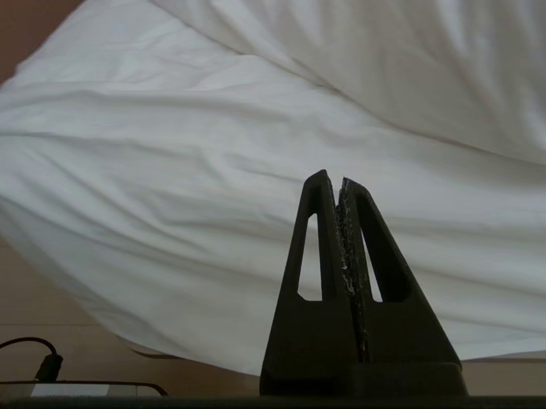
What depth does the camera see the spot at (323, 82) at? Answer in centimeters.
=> Around 34.5 cm
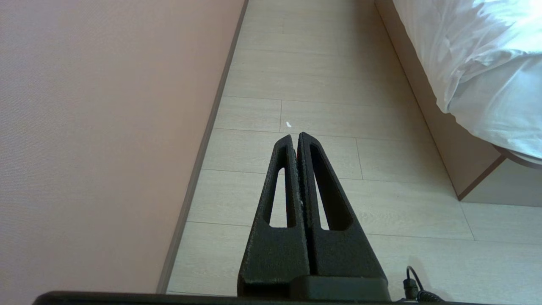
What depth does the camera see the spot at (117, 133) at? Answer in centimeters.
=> Around 46.2 cm
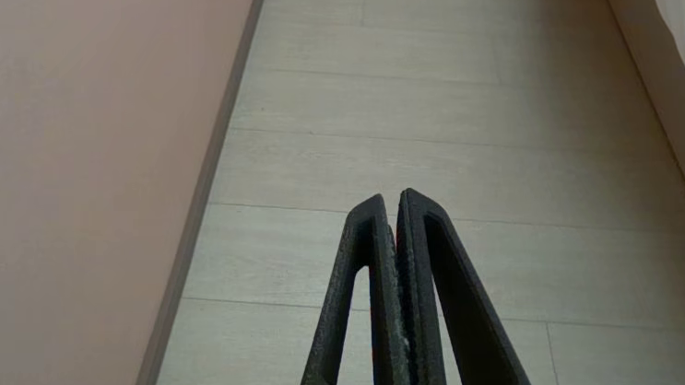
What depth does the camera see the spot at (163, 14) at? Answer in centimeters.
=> Around 79.1 cm
